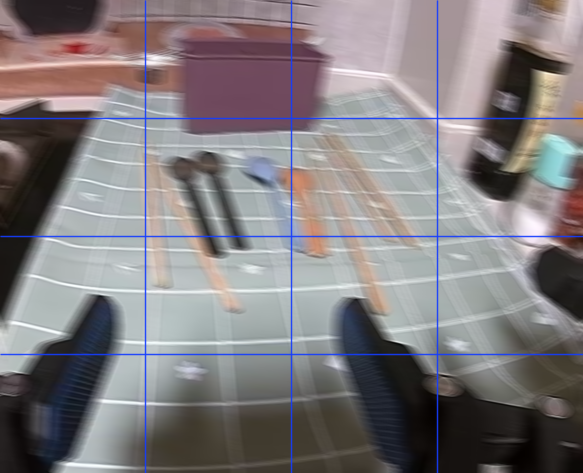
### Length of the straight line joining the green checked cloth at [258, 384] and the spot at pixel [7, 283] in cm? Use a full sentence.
A string stretched from the green checked cloth at [258, 384] to the spot at pixel [7, 283] would measure 21.4 centimeters.

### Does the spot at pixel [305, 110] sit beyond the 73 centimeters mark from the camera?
no

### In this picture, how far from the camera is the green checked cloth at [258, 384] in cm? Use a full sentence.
Looking through the camera, the green checked cloth at [258, 384] is about 26.0 centimeters away.

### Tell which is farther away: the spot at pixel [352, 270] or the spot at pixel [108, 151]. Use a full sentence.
Measured from the camera, the farther of the spot at pixel [352, 270] and the spot at pixel [108, 151] is the spot at pixel [108, 151].

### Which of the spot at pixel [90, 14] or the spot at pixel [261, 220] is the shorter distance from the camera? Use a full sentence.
Looking at the spot at pixel [90, 14] and the spot at pixel [261, 220], what sits nearer the lens is the spot at pixel [261, 220].

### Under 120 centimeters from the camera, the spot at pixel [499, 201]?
yes

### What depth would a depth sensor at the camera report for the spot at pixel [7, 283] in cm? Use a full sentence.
The distance between the camera and the spot at pixel [7, 283] comes out to 27.5 centimeters.

